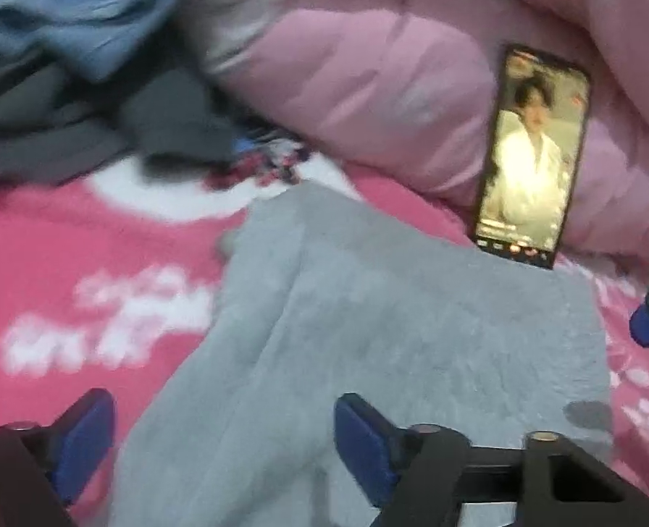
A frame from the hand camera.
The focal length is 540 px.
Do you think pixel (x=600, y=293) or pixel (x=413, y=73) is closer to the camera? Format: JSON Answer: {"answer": "pixel (x=413, y=73)"}
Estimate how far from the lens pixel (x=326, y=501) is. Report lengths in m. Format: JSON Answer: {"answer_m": 0.174}
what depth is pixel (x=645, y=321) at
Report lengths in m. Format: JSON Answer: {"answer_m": 0.194}
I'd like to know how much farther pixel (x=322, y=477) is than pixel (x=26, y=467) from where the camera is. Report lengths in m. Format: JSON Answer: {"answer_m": 0.104}
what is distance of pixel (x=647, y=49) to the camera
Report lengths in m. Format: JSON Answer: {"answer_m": 0.306}
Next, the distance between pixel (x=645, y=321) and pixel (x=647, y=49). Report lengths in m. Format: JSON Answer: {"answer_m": 0.223}
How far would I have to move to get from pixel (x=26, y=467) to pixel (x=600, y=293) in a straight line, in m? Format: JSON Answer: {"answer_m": 0.410}
